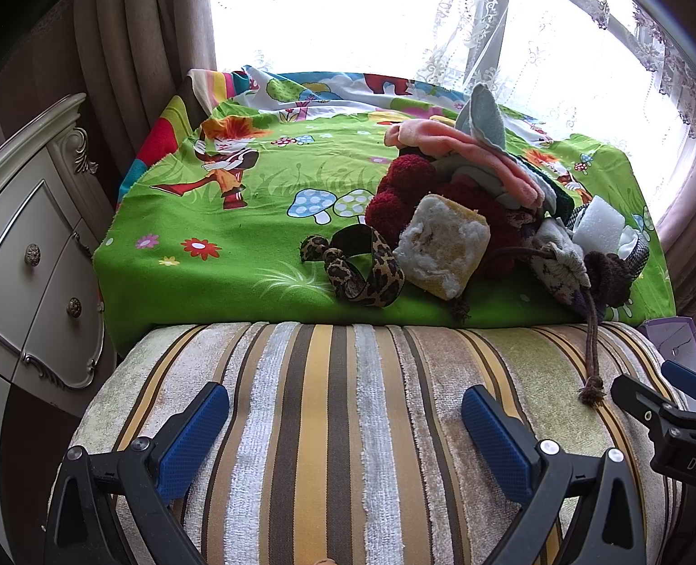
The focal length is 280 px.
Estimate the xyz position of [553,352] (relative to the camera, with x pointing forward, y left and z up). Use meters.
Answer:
(0.132, -0.125, -0.040)

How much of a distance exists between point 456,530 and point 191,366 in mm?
138

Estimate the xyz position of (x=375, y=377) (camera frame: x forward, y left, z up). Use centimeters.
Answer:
(11.6, -1.2, -4.1)

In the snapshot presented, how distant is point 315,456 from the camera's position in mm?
83

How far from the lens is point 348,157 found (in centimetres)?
34.0

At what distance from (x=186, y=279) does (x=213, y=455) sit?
0.448 ft

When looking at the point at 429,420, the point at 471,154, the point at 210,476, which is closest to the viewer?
the point at 210,476

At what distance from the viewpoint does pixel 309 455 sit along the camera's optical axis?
0.273 ft

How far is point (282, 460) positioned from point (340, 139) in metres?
0.413

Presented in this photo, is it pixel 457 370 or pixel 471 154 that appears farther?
pixel 471 154

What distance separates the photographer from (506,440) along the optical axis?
0.222 ft

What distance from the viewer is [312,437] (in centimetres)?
9.0

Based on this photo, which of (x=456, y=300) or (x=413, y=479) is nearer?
(x=413, y=479)

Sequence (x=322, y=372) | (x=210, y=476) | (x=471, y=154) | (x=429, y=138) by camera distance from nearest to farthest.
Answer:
(x=210, y=476), (x=322, y=372), (x=471, y=154), (x=429, y=138)

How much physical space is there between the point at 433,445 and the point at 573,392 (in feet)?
0.286

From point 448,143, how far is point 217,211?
8.94 inches

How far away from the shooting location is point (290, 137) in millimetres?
389

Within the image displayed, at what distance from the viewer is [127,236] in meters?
0.196

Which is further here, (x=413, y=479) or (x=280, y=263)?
(x=280, y=263)

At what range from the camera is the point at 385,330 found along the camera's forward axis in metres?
0.157

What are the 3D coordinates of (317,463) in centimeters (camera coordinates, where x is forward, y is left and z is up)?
(8.1, 1.1, -6.2)

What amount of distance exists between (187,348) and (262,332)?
4.6 cm

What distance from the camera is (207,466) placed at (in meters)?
0.075
